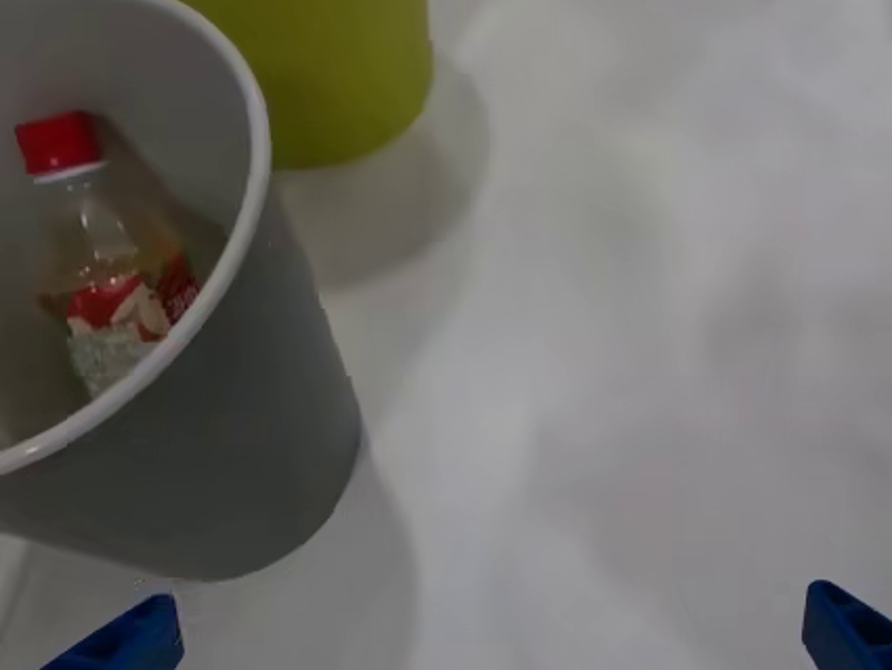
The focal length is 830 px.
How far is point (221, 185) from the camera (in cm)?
36.8
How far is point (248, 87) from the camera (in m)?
0.27
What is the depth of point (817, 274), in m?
0.48
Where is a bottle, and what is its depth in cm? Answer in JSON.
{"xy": [114, 276], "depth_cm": 35.0}
